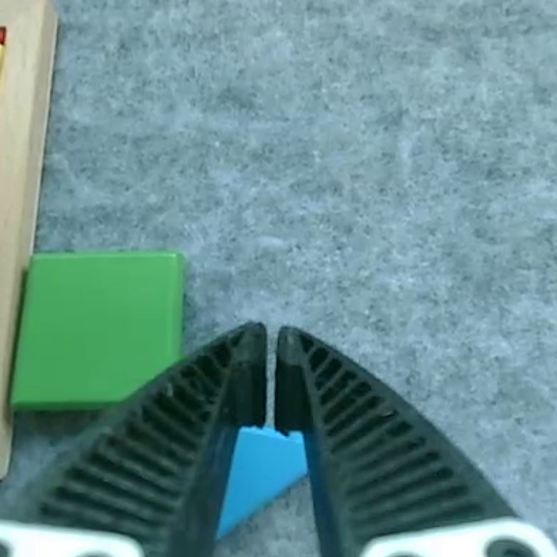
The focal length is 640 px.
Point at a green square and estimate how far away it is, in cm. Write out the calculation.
Location: (99, 326)
Edge pixels: (19, 331), (183, 331)
Apparent span = 183 - 19 = 164 px
Actual span ≈ 3.6 cm
Distance = focal length · actual span / apparent span = 640 · 3.6 / 164 = 14.0 cm
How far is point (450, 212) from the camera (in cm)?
16.1
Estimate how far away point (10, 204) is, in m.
0.15
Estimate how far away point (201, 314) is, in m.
0.15
